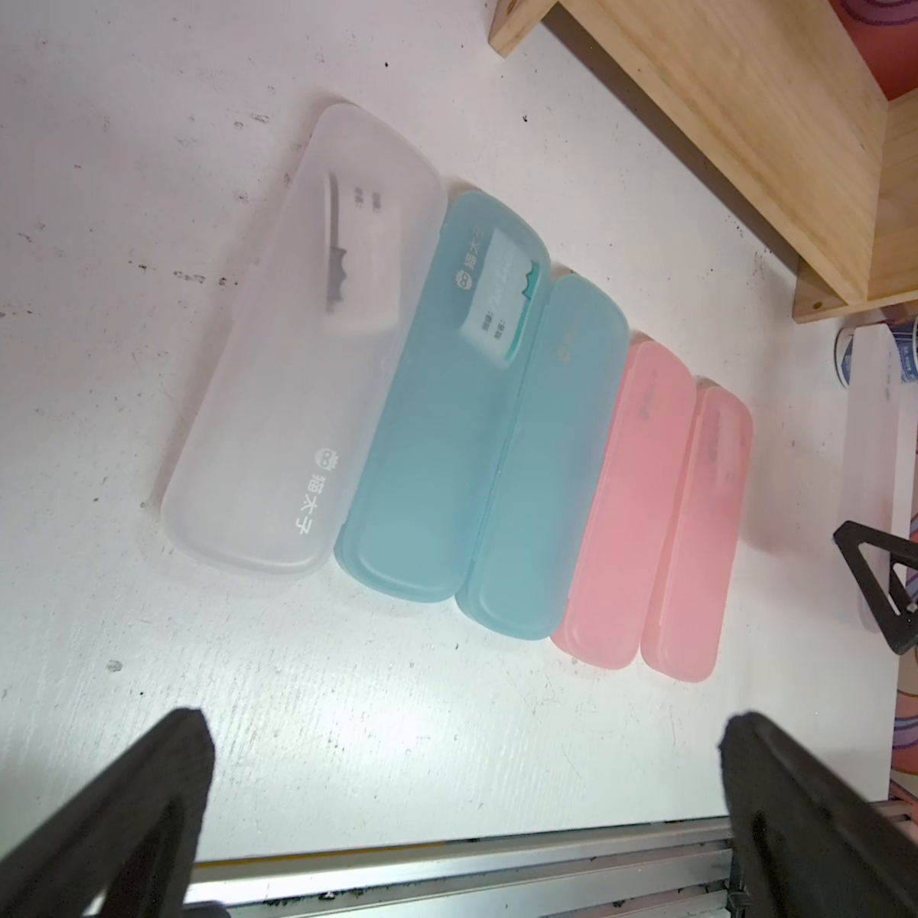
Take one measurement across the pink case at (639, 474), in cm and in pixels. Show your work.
Actual size ≈ 22.0 cm
Edge pixels: (589, 662), (673, 353)
Size in the image = sqrt((673 - 589)^2 + (662 - 353)^2) = 320 px
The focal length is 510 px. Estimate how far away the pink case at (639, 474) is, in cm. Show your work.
Distance from the camera = focal length * actual size / size in the image = 510 * 22.0 / 320 = 35.1 cm
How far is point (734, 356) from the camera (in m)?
0.458
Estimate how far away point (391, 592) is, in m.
0.263
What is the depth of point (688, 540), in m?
0.409
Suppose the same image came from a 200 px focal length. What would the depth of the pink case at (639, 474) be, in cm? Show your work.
Distance from the camera = focal length * actual size / size in the image = 200 * 22.0 / 320 = 13.8 cm
